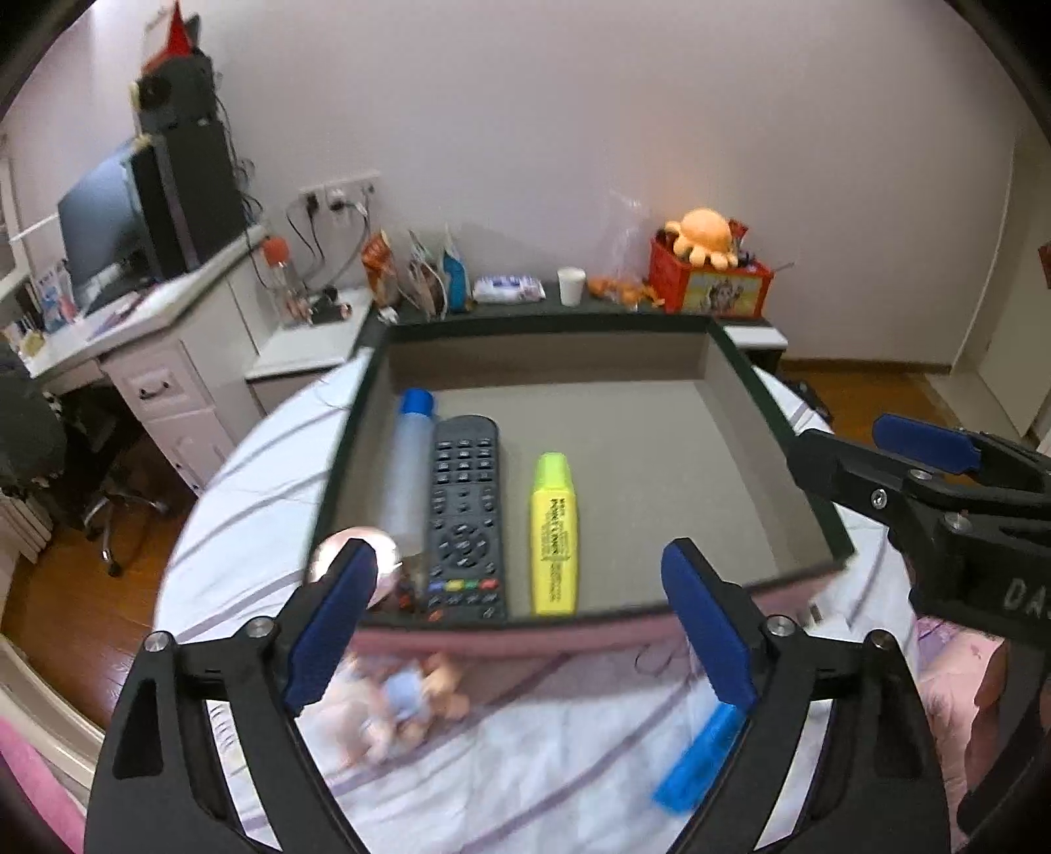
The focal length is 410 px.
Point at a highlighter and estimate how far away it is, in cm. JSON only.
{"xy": [554, 534], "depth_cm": 21.7}
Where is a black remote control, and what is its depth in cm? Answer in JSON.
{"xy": [465, 513], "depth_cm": 22.7}
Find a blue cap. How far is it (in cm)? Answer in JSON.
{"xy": [417, 403], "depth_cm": 28.1}
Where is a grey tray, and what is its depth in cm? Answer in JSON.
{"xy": [756, 421], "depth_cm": 24.7}
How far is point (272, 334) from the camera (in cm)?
96.6
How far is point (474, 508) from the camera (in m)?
0.229
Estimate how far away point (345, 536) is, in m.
0.177
